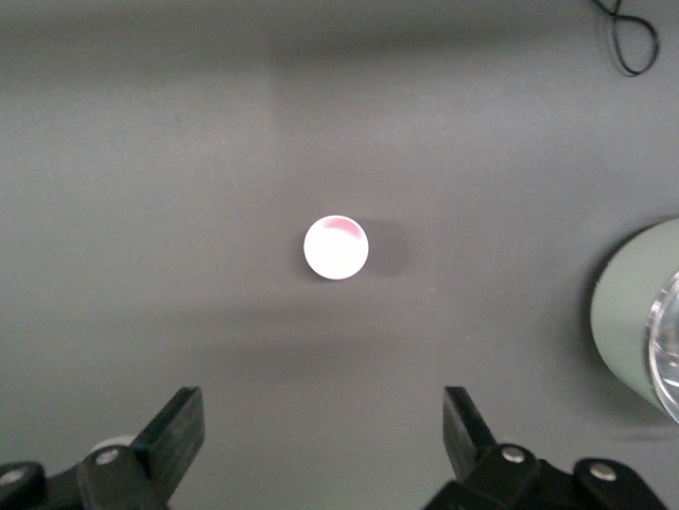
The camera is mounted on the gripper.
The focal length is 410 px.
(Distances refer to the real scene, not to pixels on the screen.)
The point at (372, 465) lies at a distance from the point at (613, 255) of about 45.9 centimeters.
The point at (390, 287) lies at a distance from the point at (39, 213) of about 52.1 centimeters.
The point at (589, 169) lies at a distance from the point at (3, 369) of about 91.2 centimeters.
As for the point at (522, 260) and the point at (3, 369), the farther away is the point at (3, 369).
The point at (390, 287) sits 57.5 centimeters from the camera.
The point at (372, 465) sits 62.8 centimeters from the camera.
